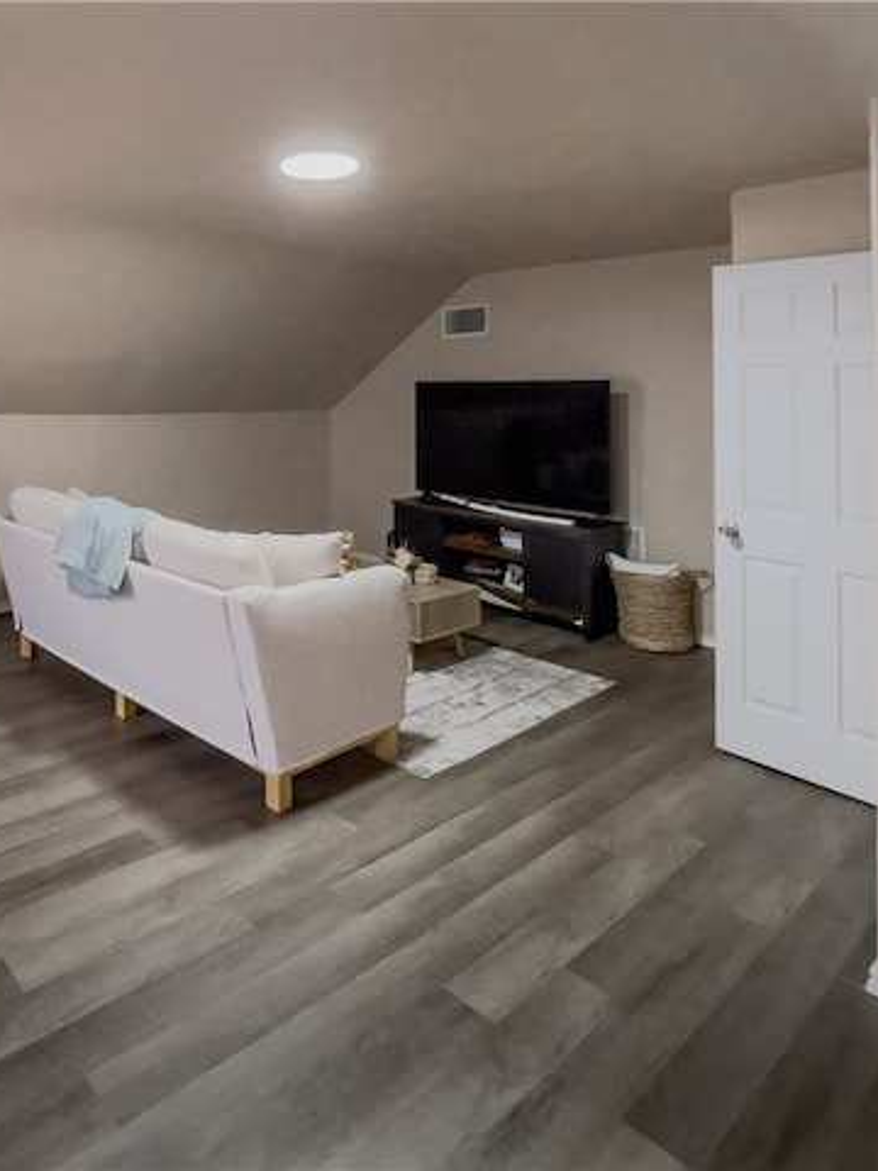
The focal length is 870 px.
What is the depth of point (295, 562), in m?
3.152
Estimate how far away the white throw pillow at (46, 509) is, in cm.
416.8
